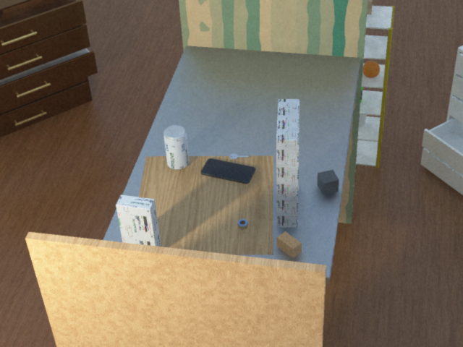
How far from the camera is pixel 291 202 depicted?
221.4 centimetres

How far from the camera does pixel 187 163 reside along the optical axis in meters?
2.48

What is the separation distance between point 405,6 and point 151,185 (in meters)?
2.74

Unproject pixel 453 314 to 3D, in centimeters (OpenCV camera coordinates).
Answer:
(80.8, 51.4, 303.7)

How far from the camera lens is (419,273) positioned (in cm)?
319.3

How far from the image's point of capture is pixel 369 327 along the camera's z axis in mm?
3009

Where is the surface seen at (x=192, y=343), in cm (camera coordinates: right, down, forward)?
(-8.9, 38.9, 191.8)

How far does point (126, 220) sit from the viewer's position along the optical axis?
215.0 cm

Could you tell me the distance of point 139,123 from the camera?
3985 mm

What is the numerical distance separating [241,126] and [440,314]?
1070mm

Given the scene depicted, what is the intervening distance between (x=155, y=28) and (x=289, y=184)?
265.7 centimetres

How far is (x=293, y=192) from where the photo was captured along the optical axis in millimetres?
2192

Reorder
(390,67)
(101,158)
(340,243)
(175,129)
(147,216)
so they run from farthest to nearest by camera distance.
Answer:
(390,67) > (101,158) > (340,243) > (175,129) > (147,216)

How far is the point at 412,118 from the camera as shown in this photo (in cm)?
392.4

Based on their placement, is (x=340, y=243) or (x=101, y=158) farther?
(x=101, y=158)

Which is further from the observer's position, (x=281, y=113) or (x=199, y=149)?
(x=199, y=149)

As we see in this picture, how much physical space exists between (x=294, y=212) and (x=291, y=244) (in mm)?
102
